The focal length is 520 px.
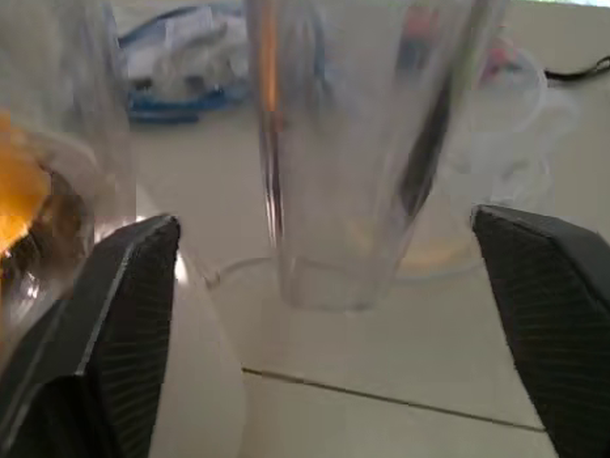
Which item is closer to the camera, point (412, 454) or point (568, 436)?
point (568, 436)

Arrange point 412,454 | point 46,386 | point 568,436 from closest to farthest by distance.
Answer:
1. point 46,386
2. point 568,436
3. point 412,454

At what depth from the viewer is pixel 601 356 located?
0.07m

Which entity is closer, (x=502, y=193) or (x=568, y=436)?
(x=568, y=436)

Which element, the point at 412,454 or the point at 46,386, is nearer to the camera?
the point at 46,386

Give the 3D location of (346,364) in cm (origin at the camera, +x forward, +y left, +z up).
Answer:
(27.2, -2.1, -6.9)

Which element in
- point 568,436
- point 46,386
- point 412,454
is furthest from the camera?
point 412,454

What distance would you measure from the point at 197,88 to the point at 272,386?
0.21 meters

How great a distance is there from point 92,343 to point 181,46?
33.9 cm

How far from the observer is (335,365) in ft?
0.89

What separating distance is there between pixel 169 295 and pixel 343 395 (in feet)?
0.64

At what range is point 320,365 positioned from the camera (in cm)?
27.1

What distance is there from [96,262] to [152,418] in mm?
23

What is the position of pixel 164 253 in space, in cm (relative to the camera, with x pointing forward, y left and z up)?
(8.8, 2.4, -0.4)

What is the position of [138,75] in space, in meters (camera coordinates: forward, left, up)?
(0.357, 0.120, 0.111)

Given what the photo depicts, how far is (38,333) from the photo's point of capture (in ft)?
0.20

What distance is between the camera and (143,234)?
83 mm

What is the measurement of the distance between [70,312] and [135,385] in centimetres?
1.3

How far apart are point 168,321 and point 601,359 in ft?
0.20

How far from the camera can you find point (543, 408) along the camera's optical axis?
8.5 centimetres

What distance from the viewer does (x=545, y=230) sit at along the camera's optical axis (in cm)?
8.3

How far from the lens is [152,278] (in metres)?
0.08

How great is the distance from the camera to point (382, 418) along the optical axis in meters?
0.26
